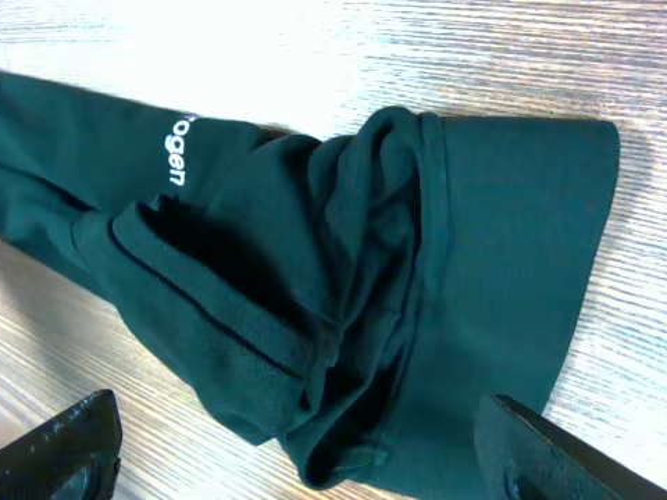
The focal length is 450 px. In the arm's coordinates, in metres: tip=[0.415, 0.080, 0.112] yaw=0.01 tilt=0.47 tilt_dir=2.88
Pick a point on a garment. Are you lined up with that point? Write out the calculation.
Garment: at (345, 275)
Going straight down, the gripper lands at: (421, 265)
Gap right in the image: about -0.024 m
Gap up in the image: about 0.000 m
Image right, in the arm's axes = (cos(yaw), sin(yaw)) = (cos(0.01), sin(0.01)) = (1.000, 0.010)
Image up, in the arm's axes = (-sin(yaw), cos(yaw)) = (-0.010, 1.000)
Move = gap right * image right + gap up * image up = -0.024 * (1.000, 0.010) + 0.000 * (-0.010, 1.000) = (-0.024, 0.000) m
Target = tip + move = (0.415, 0.080) + (-0.024, 0.000) = (0.391, 0.080) m
Length of the move = sqrt((-0.024)^2 + 0.000^2) = 0.024 m
Lined up (within 0.02 m)? 0.024 >= 0.02, so no
